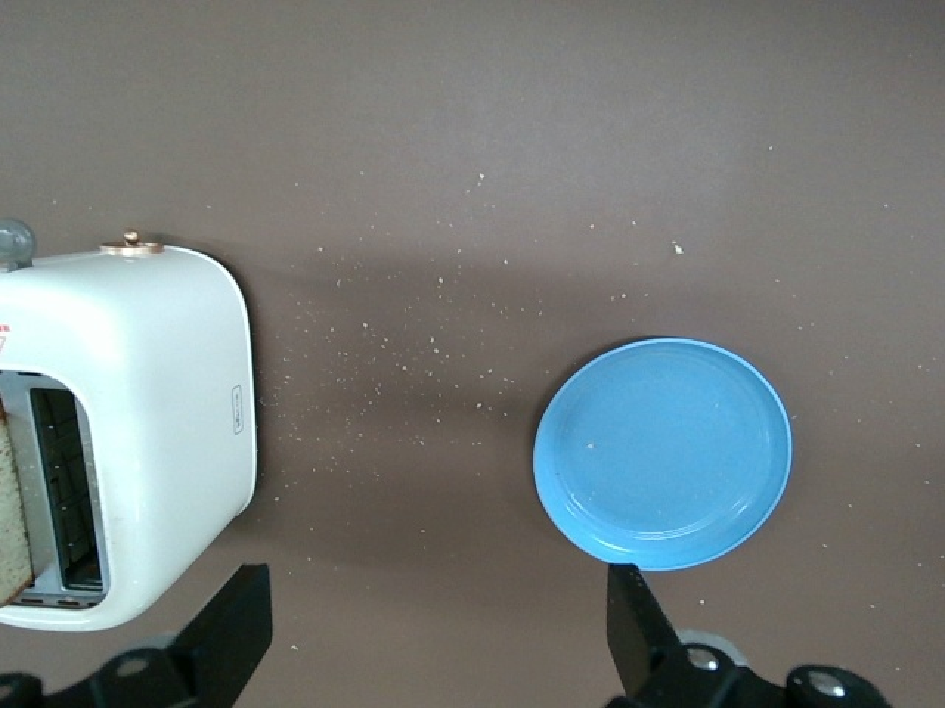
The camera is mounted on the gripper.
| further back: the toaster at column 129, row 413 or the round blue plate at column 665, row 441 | the round blue plate |
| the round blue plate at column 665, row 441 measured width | 7.8 inches |
